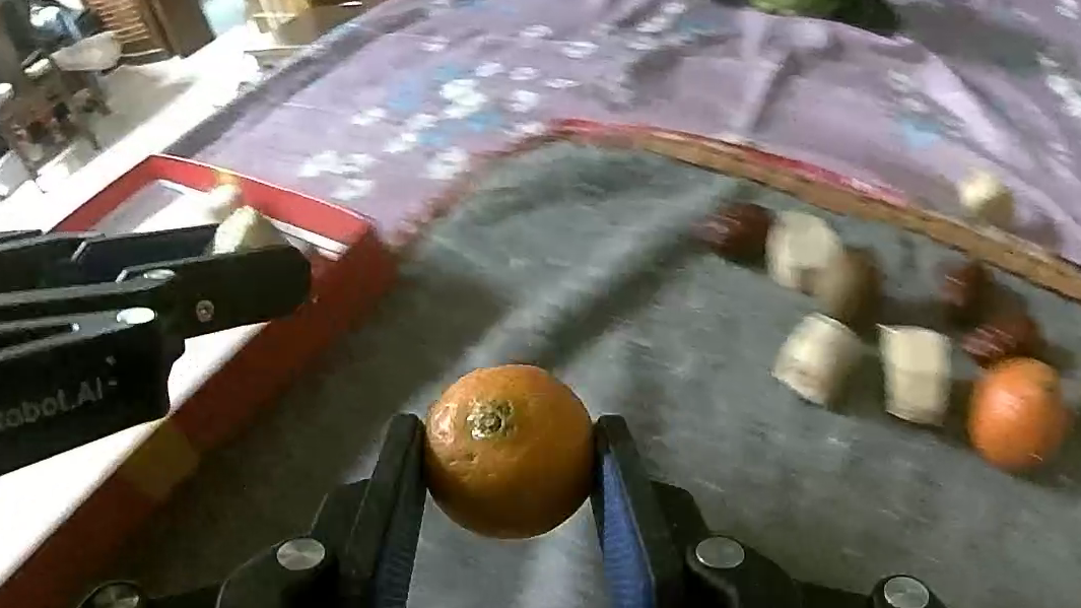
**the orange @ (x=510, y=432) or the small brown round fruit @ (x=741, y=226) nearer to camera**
the orange

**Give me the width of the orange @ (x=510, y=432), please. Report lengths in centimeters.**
3.0 cm

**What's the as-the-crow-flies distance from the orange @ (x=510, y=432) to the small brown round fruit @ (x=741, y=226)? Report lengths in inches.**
6.2 in

